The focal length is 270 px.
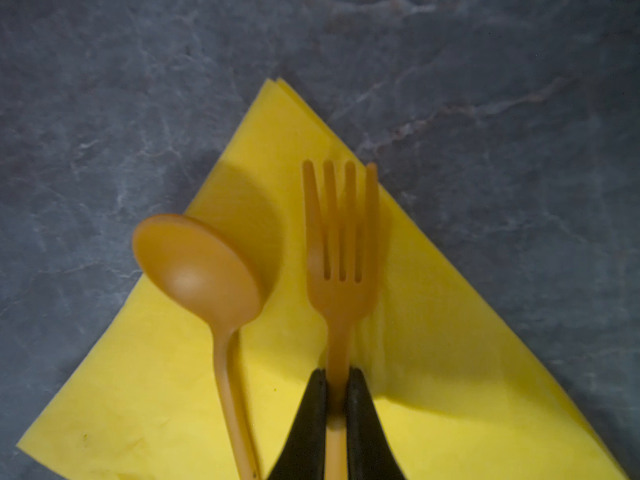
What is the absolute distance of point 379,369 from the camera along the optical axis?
0.300ft

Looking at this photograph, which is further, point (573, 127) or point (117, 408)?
point (117, 408)

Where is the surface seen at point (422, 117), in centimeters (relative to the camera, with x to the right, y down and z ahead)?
(2.7, -3.0, 6.7)

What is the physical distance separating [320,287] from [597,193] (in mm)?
76

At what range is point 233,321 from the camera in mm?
94

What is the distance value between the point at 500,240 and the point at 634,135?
35 millimetres

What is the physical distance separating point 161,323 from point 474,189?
0.12 meters

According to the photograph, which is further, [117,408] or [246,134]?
[117,408]

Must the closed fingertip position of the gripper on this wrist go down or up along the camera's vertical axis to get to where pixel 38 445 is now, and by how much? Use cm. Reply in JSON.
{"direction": "down", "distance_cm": 4.9}

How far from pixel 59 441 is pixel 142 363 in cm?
7.4

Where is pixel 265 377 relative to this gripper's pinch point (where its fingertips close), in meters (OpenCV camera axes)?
(-0.025, 0.002, 0.010)

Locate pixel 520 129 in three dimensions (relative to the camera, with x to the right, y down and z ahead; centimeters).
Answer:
(4.9, -2.5, 6.2)

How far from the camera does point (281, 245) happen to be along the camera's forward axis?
0.283ft

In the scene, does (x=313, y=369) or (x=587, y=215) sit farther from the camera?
(x=313, y=369)

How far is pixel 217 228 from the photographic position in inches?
3.46

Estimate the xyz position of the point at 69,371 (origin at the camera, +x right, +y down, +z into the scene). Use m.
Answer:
(-0.124, 0.061, 0.144)

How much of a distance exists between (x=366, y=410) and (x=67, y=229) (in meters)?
0.13

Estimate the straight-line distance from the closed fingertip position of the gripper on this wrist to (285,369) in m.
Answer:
0.02

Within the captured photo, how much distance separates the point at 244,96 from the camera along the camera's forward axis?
0.08m

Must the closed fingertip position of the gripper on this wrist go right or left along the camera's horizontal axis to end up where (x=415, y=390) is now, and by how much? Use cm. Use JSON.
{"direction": "right", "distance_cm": 2.8}

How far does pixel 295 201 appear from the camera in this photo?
0.265 ft

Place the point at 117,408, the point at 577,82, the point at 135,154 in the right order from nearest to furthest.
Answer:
the point at 577,82, the point at 135,154, the point at 117,408

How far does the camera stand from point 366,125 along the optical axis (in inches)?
2.80

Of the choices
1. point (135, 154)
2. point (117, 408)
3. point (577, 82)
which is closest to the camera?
point (577, 82)

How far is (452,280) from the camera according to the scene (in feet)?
0.26

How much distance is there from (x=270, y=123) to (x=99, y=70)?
5.8cm

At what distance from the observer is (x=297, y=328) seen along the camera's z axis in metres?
0.10
